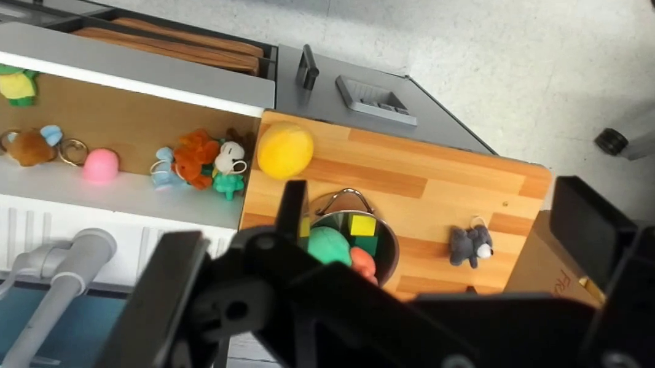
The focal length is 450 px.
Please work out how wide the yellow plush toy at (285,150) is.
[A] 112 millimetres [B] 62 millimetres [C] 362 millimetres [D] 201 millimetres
[B] 62 millimetres
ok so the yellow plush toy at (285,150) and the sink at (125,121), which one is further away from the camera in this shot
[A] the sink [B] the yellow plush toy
[A] the sink
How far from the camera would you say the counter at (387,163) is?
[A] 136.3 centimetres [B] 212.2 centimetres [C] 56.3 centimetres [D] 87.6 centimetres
[C] 56.3 centimetres
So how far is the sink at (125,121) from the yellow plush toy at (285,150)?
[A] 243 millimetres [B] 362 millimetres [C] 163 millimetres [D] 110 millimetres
[A] 243 millimetres
